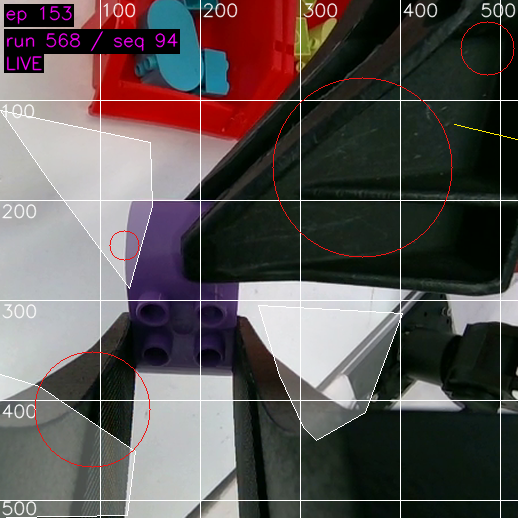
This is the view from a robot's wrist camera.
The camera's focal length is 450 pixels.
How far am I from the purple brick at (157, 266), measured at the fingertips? 3.2 centimeters
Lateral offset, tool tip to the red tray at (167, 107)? 2.3 centimeters to the left
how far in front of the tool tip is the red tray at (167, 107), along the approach 20.4 centimeters
